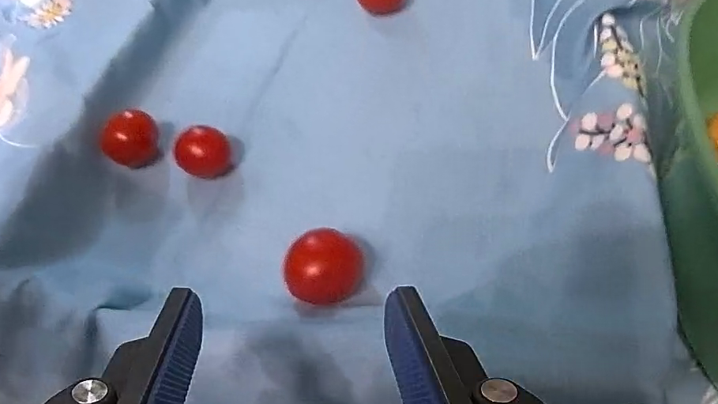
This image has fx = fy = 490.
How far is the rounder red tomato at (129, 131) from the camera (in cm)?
26.2
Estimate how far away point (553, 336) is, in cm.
13.5
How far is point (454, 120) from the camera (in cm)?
22.3
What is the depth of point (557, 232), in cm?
16.9
